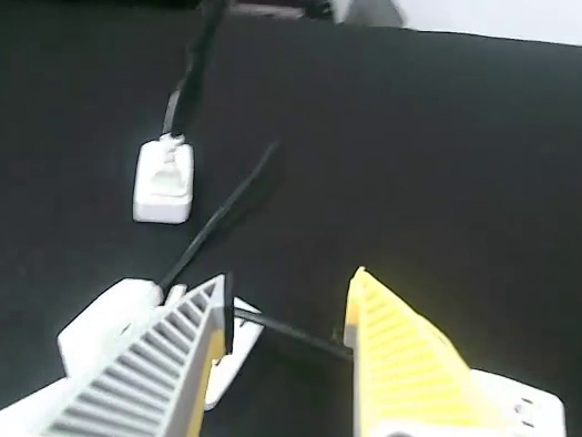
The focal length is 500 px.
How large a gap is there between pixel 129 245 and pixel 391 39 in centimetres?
32.3

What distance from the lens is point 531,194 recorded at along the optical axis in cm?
38.3

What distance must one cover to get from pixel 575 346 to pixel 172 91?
0.31m

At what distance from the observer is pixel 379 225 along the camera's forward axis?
331 millimetres

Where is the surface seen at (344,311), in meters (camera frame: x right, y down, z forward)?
(0.030, 0.052, 0.287)

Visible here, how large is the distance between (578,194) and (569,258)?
69mm

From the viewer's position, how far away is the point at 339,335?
0.28 meters

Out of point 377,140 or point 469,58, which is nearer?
point 377,140

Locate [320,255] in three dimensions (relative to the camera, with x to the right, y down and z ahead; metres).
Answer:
(0.018, 0.022, 0.306)

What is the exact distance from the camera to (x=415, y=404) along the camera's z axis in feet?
0.29

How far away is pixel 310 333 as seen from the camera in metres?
0.27

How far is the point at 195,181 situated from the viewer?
12.51 inches

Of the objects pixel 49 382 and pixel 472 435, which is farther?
pixel 49 382

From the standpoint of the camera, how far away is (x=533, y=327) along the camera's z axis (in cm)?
31.1

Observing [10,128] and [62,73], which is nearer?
[10,128]

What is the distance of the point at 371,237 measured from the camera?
32.4 centimetres

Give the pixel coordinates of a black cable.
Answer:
[291,334]

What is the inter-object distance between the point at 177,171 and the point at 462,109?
0.856 ft
